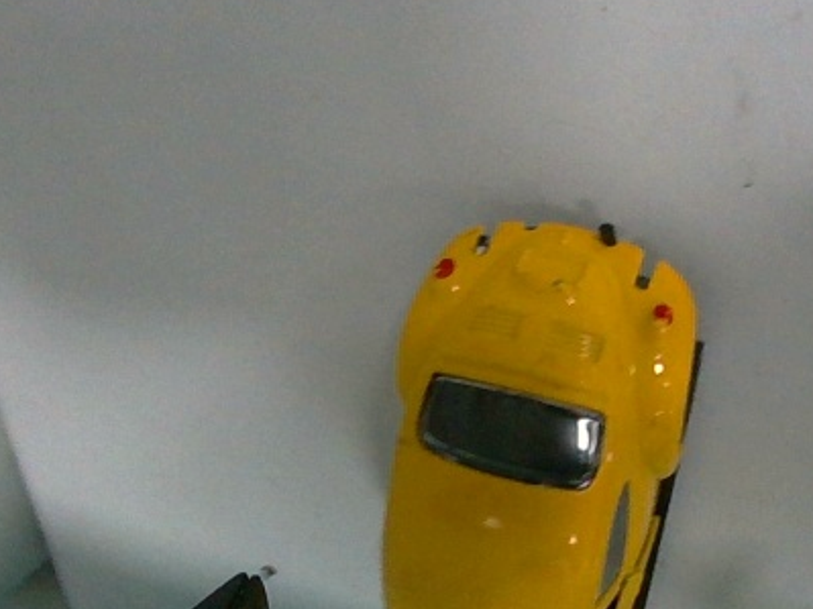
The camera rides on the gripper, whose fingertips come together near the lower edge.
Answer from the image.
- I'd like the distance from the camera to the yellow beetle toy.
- ~105mm
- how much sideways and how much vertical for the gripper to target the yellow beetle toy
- 5mm left, 9mm up
